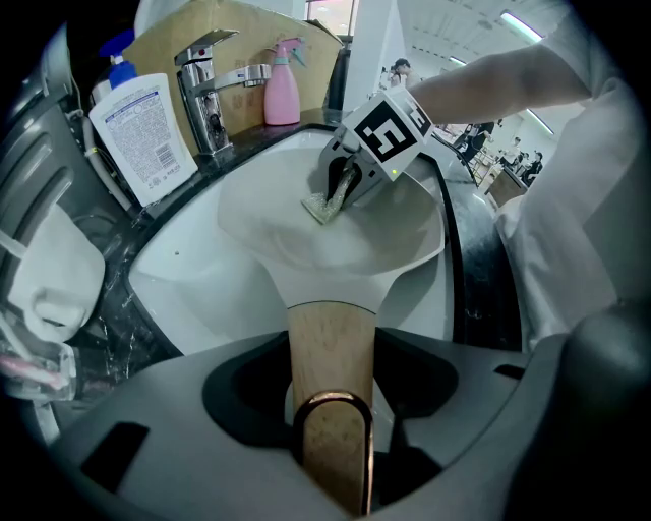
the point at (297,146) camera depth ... 27.9cm
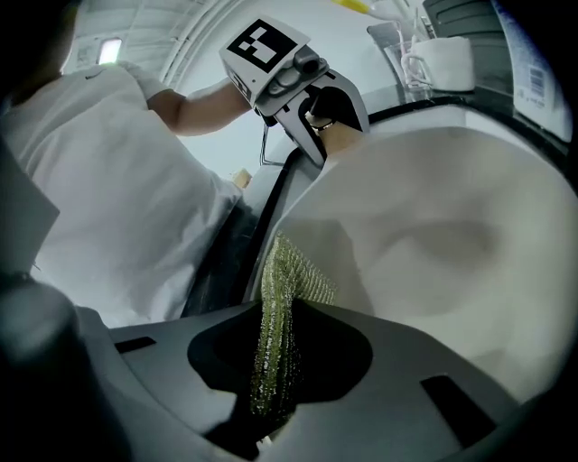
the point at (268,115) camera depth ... 13.3cm
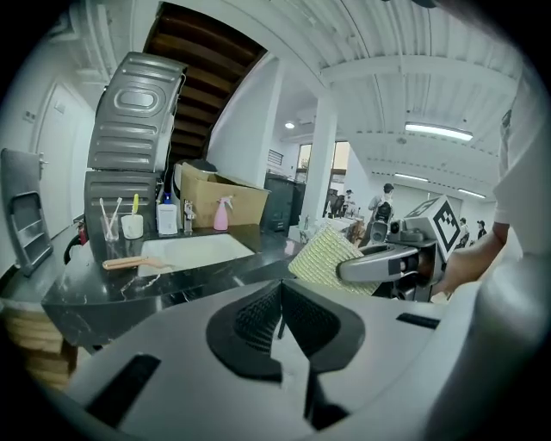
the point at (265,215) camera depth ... 150.5cm
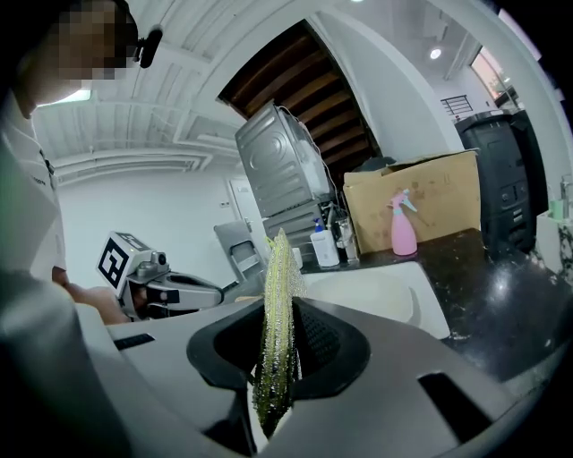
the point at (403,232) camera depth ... 36.9cm
